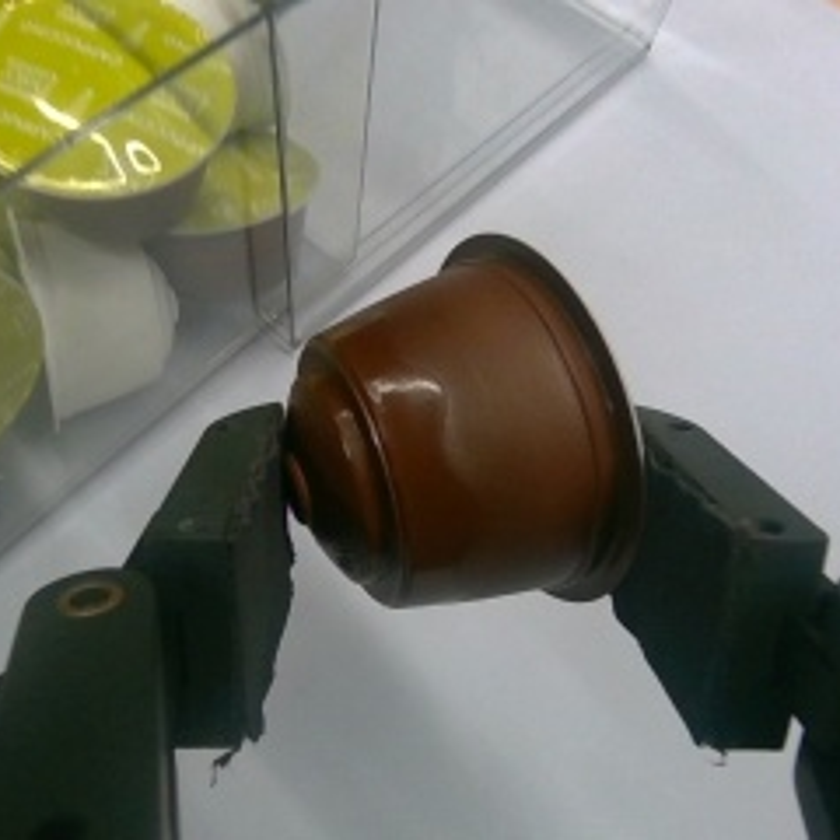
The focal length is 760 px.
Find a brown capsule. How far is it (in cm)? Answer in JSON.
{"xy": [463, 428], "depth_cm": 8.4}
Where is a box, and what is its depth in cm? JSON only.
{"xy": [330, 173], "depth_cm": 18.8}
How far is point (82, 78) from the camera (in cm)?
14.8
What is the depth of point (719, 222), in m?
0.254
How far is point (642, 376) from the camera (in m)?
0.226
